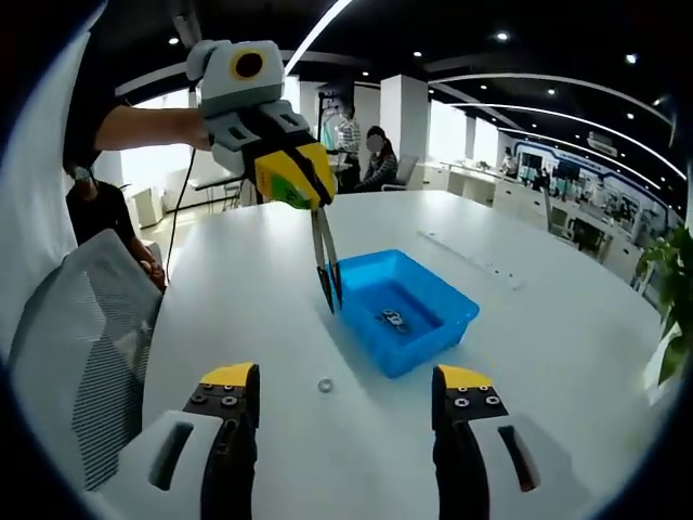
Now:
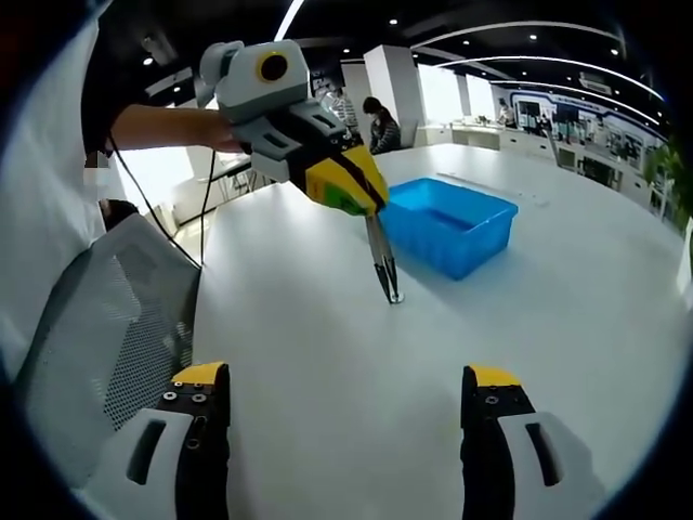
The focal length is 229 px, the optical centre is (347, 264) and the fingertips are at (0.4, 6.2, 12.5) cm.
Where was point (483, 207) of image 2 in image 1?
[445, 299]
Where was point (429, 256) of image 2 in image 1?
[370, 346]
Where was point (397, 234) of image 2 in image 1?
[347, 314]
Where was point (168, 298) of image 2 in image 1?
[132, 317]
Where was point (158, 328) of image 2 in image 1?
[121, 349]
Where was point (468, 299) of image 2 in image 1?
[400, 403]
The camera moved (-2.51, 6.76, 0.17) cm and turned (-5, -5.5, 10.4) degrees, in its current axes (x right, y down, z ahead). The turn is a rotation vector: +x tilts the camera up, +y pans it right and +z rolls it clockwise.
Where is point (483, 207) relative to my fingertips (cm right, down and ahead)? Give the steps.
Match in image 1: (445, 299)
Lens distortion: too large to triangulate
Depth by eye: about 25.3 cm
Right of the camera: about 17.6 cm
Down from the camera: about -7.5 cm
Offset = (right, down, depth) - fingertips = (17.6, -7.5, 25.3) - (0.4, 6.2, 12.5) = (17.2, -13.7, 12.8) cm
Between the fingers? no
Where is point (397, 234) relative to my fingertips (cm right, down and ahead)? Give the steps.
Match in image 1: (347, 314)
Lens distortion: small
Without the rotation = (347, 314) rotated by (5, 5.5, -10.4) degrees = (376, 291)
Shift in y = 291 - 234 = 57 px
Pixels from centre = 291 - 264 = 27 px
Depth = (focal length * move down - pixels from centre * move ahead) / shift = (229 * 6.76 - 27 * 0.17) / 57 = (1548.04 - 4.59) / 57 = 1543.45 / 57 = 27.1 cm
Right of the camera: about 6.1 cm
Down from the camera: about -3.7 cm
Offset = (right, down, depth) - fingertips = (6.1, -3.7, 27.1) - (0.4, 6.2, 12.5) = (5.7, -9.9, 14.6) cm
Between the fingers? no
